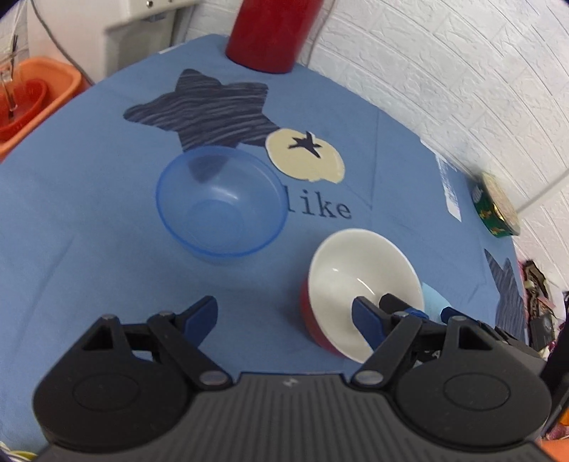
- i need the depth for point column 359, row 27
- The distance between the camera and point column 359, row 27 comes out to 37.4 cm.
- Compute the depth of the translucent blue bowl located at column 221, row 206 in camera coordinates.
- The translucent blue bowl located at column 221, row 206 lies at roughly 23.4 cm from the camera.
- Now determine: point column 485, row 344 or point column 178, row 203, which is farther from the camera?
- Of point column 485, row 344 and point column 178, row 203, the one with the larger depth is point column 178, row 203.
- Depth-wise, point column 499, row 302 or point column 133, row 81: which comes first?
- The nearer to the camera, of point column 499, row 302 and point column 133, row 81, is point column 133, row 81.
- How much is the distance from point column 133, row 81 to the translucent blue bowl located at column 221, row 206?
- distance from point column 133, row 81 to the translucent blue bowl located at column 221, row 206 is roughly 24.6 cm
